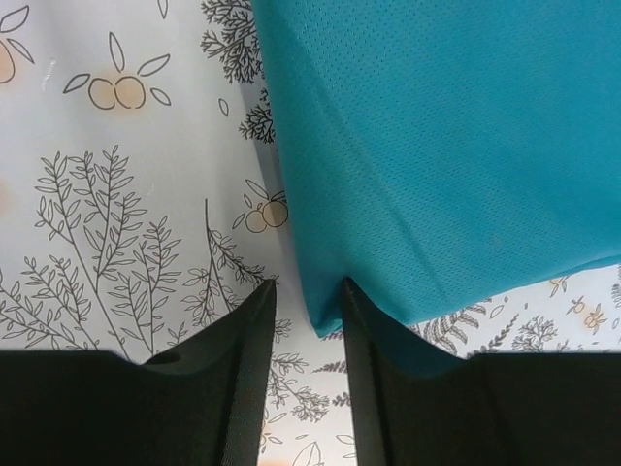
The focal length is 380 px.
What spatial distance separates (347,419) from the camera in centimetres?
18.9

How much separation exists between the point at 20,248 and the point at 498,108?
17.1 centimetres

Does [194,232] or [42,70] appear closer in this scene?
[42,70]

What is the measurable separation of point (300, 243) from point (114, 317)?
0.08 m

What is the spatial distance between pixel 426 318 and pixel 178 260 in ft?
0.33

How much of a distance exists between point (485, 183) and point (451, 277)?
3.8 centimetres

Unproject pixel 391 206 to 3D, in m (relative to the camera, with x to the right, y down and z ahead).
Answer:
(0.028, -0.011, 0.135)

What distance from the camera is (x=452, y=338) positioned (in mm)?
182

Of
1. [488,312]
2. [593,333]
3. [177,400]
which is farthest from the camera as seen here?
[593,333]

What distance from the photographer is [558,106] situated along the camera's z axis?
135mm

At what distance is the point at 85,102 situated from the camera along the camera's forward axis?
11.5 cm

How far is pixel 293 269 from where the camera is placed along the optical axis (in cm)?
15.1

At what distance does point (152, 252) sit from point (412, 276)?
97 mm

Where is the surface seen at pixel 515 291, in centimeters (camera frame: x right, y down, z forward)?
(9.7, 2.6, 17.9)

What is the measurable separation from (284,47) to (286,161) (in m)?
0.03

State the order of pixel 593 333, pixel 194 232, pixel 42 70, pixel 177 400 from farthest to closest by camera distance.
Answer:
1. pixel 593 333
2. pixel 194 232
3. pixel 42 70
4. pixel 177 400

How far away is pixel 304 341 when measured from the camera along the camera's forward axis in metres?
0.17

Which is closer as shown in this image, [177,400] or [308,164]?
[177,400]

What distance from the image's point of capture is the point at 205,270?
144 mm

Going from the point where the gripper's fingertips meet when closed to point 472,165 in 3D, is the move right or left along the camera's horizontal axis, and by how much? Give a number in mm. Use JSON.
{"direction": "right", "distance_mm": 59}

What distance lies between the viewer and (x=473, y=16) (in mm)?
120

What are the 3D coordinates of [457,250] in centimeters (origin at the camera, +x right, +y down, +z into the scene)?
(5.6, 0.5, 14.4)

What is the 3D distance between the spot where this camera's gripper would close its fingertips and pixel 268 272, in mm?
16

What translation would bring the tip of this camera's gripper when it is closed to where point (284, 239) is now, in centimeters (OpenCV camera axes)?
(-0.9, -1.8, -0.4)

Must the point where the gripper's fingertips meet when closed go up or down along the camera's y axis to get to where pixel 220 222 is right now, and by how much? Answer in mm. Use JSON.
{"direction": "up", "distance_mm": 24}

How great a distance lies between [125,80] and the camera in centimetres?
11.5

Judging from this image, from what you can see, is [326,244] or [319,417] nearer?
[326,244]
